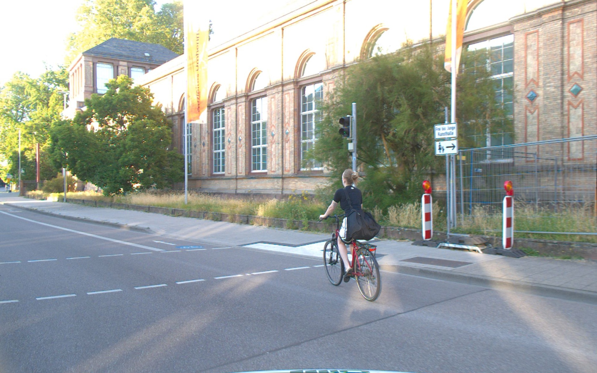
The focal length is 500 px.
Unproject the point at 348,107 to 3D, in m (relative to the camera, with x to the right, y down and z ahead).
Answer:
(1.40, -2.27, 15.76)

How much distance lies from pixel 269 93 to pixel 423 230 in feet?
57.7

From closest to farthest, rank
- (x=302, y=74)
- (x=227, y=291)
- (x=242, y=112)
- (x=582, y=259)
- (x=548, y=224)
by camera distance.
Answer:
(x=227, y=291) → (x=582, y=259) → (x=548, y=224) → (x=302, y=74) → (x=242, y=112)

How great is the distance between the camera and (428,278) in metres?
8.79

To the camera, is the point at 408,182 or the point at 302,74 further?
the point at 302,74

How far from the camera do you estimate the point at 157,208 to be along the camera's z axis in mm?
25951

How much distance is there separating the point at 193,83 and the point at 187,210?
5.85m

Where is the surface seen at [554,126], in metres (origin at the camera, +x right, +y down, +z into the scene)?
(7.71, -1.68, 15.39)

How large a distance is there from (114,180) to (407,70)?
24.0 metres

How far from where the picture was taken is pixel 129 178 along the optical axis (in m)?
31.4

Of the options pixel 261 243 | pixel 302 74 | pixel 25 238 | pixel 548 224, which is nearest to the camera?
pixel 548 224

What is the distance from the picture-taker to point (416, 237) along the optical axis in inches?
494

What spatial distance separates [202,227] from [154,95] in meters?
20.0

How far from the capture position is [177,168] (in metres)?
33.4

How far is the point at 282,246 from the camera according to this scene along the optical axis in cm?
1292

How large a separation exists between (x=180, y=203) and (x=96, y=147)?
35.7ft

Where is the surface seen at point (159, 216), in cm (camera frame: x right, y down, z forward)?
(-673, 148, 2343)

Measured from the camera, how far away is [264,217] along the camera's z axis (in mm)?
17726

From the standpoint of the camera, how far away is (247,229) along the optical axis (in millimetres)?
17006

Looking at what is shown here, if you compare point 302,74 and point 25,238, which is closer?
point 25,238

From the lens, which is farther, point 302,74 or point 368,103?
point 302,74

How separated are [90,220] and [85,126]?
11.5 m

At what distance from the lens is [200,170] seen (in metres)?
34.7
